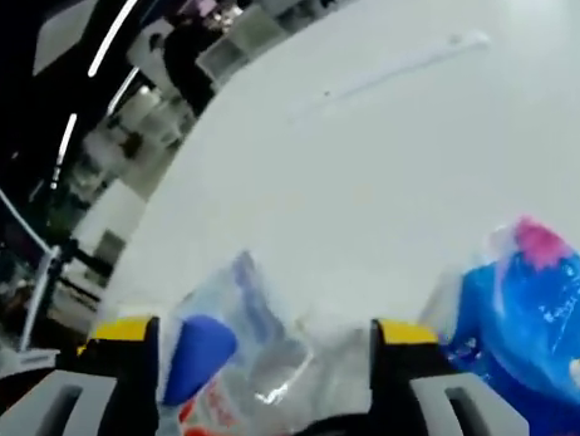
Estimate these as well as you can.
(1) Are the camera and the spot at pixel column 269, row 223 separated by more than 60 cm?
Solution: no
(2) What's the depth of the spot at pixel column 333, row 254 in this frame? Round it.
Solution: I'd estimate 20 cm.
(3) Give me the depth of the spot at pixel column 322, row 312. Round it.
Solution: It's roughly 17 cm from the lens.
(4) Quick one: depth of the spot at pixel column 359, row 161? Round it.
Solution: I'd say 23 cm.
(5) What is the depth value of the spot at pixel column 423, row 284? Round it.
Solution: About 14 cm from the camera.
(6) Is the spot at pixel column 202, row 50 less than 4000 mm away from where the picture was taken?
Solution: yes
